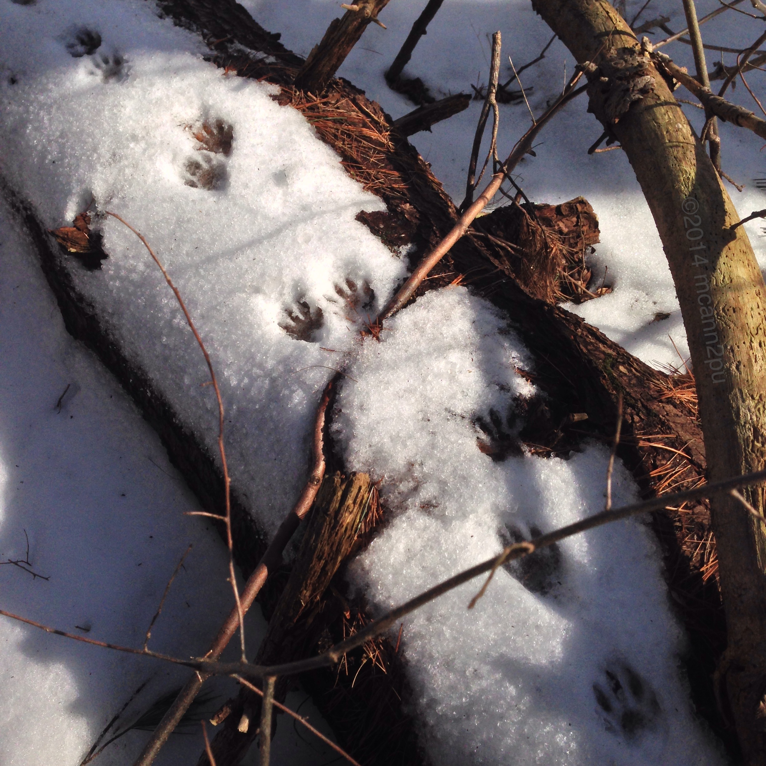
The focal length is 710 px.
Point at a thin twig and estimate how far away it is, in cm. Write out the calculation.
Location: (221, 427)
Opposite edges: (114, 213), (246, 657)
Span in the image = sqrt((246 - 114)**2 + (657 - 213)**2) = 463 px
Real span ~ 49.0 cm
Depth = focal length * real span / span in the image = 710 * 49.0 / 463 = 75.1 cm
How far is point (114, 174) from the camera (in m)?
1.08
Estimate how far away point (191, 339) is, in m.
1.02
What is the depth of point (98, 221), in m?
1.08
